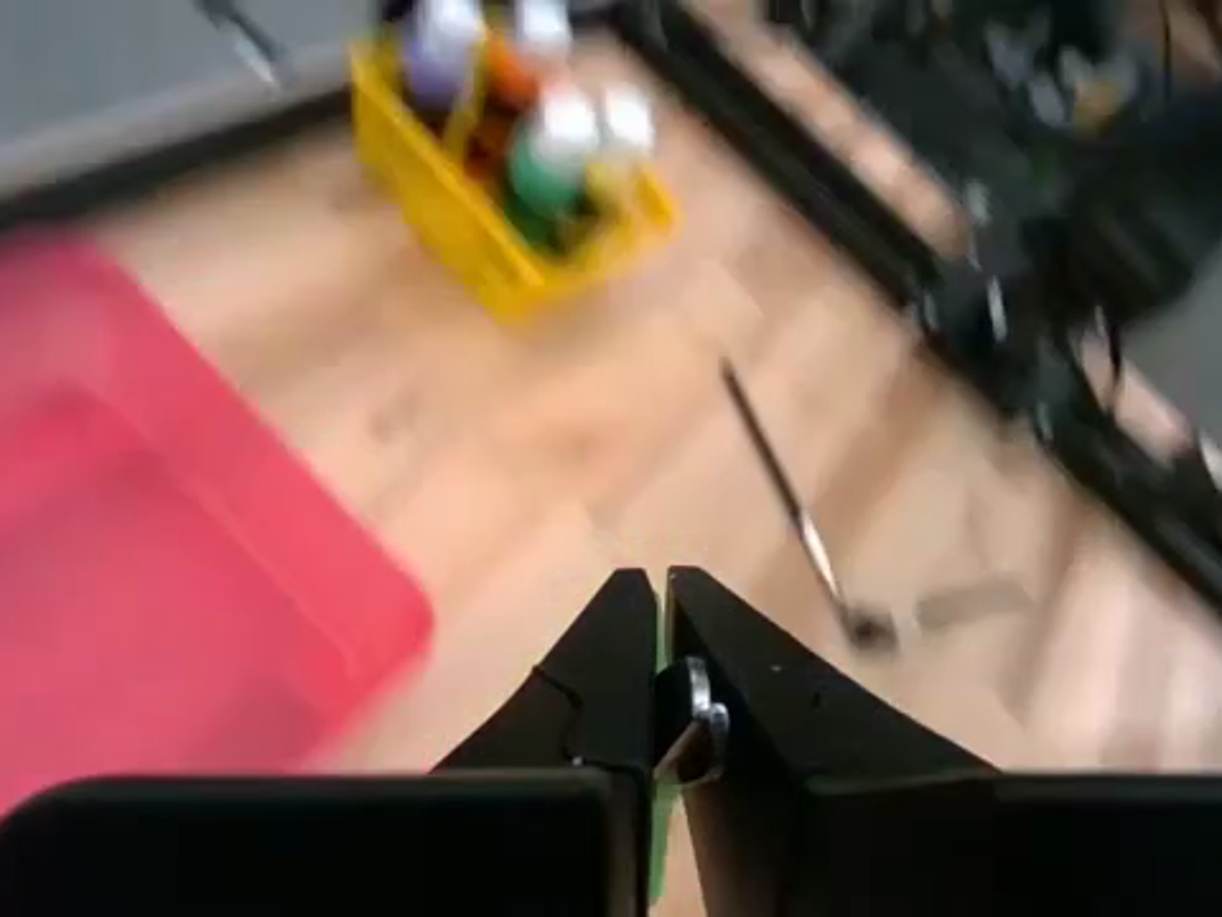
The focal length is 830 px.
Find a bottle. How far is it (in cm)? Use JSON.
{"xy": [441, 42], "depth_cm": 36.9}
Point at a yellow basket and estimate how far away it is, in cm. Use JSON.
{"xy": [515, 278], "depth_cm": 39.1}
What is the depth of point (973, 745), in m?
0.426
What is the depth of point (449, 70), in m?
0.378
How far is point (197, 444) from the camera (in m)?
0.305
